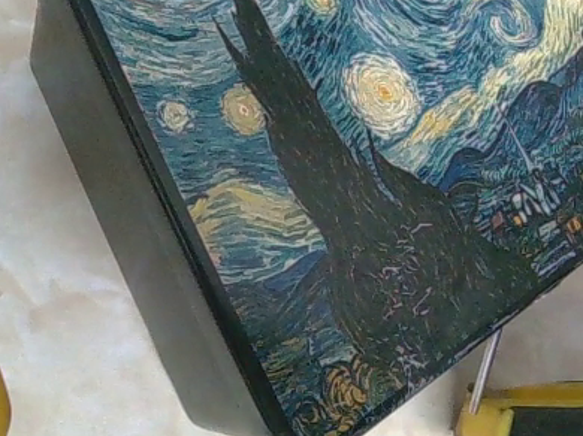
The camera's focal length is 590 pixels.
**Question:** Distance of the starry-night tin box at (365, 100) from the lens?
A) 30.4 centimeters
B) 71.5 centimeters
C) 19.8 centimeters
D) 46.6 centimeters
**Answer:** C) 19.8 centimeters

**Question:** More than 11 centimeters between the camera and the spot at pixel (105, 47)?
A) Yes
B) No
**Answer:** A) Yes

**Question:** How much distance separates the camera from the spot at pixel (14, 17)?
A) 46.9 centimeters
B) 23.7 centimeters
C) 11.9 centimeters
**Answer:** B) 23.7 centimeters

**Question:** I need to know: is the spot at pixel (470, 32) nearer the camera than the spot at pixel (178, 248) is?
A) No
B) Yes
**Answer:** A) No

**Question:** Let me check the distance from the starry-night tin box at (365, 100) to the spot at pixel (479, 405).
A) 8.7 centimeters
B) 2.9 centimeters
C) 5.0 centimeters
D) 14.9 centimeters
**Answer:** D) 14.9 centimeters

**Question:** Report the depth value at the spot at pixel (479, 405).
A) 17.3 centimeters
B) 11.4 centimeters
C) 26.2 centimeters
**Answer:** C) 26.2 centimeters

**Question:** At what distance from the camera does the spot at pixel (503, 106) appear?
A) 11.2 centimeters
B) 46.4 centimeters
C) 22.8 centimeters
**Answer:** C) 22.8 centimeters

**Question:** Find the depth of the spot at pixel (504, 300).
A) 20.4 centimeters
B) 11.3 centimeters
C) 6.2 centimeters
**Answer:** A) 20.4 centimeters

